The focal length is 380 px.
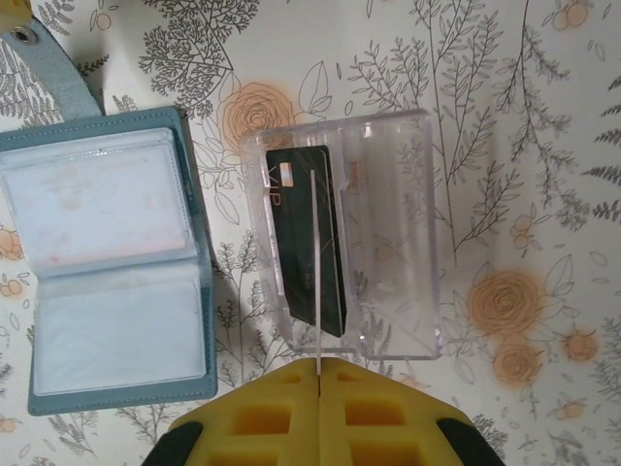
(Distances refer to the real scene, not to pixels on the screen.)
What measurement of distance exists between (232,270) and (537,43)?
0.198 m

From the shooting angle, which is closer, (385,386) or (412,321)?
(385,386)

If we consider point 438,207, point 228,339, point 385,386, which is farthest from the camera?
point 228,339

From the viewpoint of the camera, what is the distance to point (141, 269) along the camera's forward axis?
0.210 metres

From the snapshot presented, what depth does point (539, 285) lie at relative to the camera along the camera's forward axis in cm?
21.7

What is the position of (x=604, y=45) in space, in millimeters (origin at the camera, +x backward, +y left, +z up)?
(-186, -144, 93)

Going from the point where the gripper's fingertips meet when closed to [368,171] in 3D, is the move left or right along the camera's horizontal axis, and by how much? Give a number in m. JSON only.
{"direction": "right", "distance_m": 0.028}

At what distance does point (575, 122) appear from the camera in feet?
0.639

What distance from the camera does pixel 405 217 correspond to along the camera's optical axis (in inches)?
8.22

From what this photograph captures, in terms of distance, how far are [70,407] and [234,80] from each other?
18.7 cm

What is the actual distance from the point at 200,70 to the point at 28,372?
215 mm

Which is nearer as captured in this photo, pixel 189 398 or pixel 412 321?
pixel 189 398

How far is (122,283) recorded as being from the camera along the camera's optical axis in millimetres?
209

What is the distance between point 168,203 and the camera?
0.198 meters

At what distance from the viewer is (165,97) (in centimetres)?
19.6

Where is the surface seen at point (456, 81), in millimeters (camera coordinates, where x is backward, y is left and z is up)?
(-191, -73, 77)

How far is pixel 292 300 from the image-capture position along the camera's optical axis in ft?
0.611

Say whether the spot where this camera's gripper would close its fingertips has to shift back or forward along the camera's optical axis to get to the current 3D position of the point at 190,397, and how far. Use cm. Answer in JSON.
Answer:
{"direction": "forward", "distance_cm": 9.3}

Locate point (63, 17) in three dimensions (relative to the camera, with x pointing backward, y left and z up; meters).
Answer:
(-0.188, 0.125, 0.107)

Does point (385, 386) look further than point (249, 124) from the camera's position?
No

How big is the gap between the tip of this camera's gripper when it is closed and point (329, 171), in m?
0.087

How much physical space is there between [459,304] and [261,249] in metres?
0.119

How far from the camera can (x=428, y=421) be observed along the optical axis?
6.2 centimetres

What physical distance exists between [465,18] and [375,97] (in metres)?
0.057

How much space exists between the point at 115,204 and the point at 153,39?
8.6cm

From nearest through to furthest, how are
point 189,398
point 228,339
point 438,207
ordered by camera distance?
point 189,398
point 438,207
point 228,339

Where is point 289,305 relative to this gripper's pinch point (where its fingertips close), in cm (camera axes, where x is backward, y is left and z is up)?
(-9.6, 1.3, -0.1)
